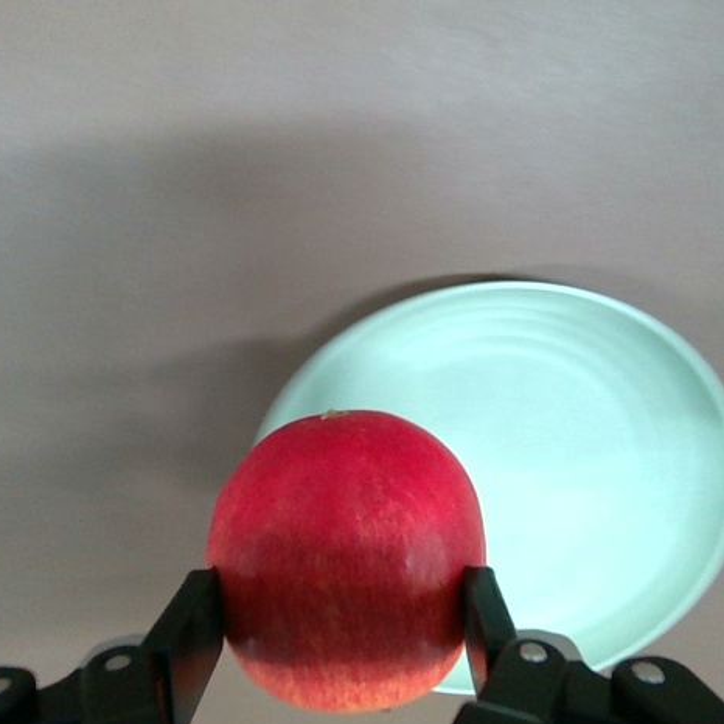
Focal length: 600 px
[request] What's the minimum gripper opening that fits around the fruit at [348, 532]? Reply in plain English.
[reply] The width across the fruit at [348, 532] works out to 68 mm.
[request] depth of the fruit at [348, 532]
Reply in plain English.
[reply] The fruit at [348, 532] appears at a camera distance of 131 mm.
